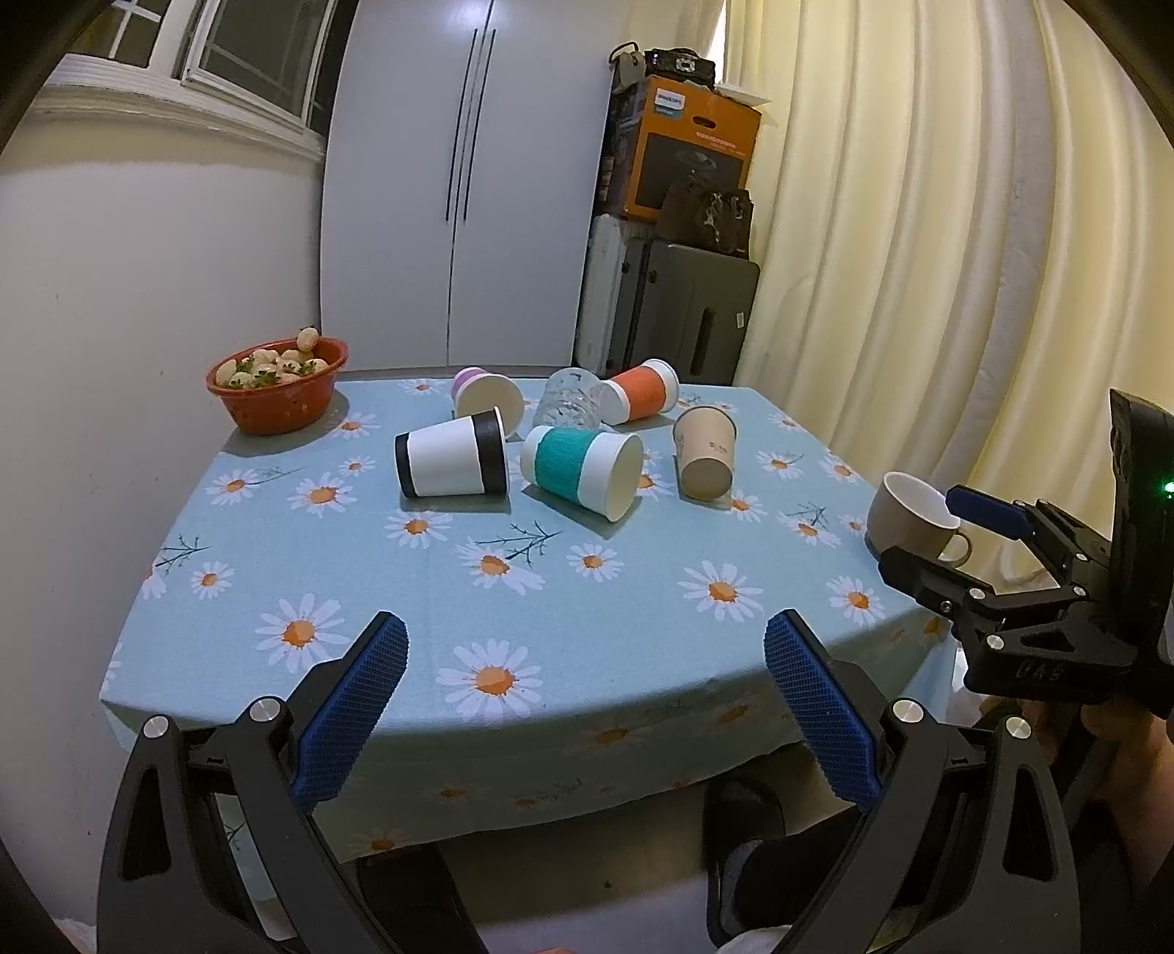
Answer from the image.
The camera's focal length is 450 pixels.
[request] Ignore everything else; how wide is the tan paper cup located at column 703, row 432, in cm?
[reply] 6 cm
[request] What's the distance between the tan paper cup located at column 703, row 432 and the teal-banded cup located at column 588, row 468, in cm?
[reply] 14 cm
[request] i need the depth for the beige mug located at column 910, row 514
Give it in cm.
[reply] 35 cm
